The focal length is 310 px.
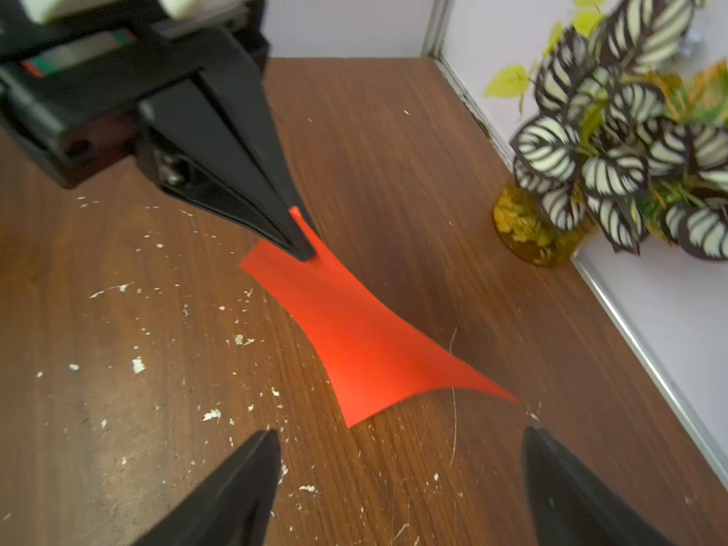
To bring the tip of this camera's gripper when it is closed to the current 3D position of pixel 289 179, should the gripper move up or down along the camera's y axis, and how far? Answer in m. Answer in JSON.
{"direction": "up", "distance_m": 0.092}

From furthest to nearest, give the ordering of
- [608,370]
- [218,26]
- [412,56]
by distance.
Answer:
1. [412,56]
2. [608,370]
3. [218,26]

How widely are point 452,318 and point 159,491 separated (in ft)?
1.084

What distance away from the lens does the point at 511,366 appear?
0.366 m

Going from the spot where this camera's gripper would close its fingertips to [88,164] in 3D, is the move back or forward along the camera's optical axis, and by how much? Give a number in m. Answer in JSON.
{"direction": "forward", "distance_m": 0.030}

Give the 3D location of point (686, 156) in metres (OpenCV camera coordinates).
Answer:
(0.257, -0.087, 0.222)

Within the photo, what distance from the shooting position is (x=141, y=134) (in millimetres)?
128

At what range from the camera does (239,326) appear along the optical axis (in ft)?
1.140

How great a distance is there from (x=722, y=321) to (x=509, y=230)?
0.843 feet

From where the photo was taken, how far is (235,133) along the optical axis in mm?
136

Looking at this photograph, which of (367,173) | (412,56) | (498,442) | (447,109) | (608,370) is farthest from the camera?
(412,56)

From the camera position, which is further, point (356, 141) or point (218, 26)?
point (356, 141)

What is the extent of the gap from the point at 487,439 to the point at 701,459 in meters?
0.285

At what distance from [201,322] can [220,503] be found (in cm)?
30.5

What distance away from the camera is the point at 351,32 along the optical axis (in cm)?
61.8

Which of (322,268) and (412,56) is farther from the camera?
(412,56)

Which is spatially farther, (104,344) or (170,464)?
(104,344)

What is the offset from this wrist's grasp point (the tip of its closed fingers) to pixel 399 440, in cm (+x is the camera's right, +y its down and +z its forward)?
(2.9, 10.9, 21.6)

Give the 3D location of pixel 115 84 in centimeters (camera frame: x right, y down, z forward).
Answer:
(-8.4, -6.0, 11.3)

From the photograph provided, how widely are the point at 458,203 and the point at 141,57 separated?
1.471 feet

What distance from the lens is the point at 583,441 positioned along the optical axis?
13.06 inches

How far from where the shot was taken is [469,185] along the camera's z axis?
0.521 metres

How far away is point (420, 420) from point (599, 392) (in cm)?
24.2

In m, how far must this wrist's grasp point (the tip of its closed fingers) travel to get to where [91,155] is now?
0.143

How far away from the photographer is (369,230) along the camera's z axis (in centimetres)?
44.2

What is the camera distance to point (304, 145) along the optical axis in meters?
0.508

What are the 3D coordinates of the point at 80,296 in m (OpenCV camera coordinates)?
(-0.291, 0.023, 0.342)
